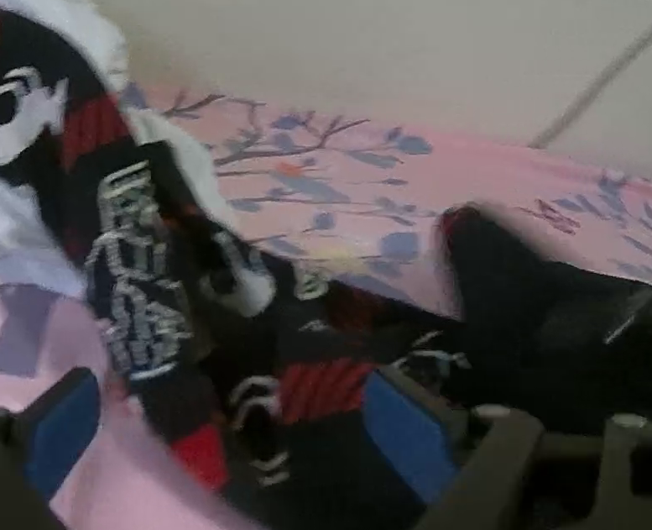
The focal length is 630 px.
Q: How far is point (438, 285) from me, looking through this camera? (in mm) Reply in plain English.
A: The camera is 408 mm from point (438, 285).
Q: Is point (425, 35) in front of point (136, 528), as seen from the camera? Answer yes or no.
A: No.
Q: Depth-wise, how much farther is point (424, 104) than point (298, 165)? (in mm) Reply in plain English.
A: About 123 mm further away.
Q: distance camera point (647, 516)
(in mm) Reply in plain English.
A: I'd estimate 68 mm.
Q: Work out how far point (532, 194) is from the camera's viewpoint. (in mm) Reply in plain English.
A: It's roughly 595 mm from the lens.
